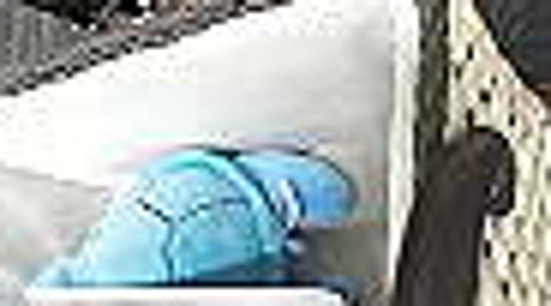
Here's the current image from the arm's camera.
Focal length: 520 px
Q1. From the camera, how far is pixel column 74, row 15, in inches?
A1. 23.7 inches

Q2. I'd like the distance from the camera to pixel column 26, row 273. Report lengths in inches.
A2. 16.2 inches

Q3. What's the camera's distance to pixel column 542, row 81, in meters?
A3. 0.511 meters

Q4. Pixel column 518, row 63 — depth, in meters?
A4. 0.528 meters

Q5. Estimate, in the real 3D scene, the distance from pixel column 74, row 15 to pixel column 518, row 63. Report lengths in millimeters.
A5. 490 millimeters

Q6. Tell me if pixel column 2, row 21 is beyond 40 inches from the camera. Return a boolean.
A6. True

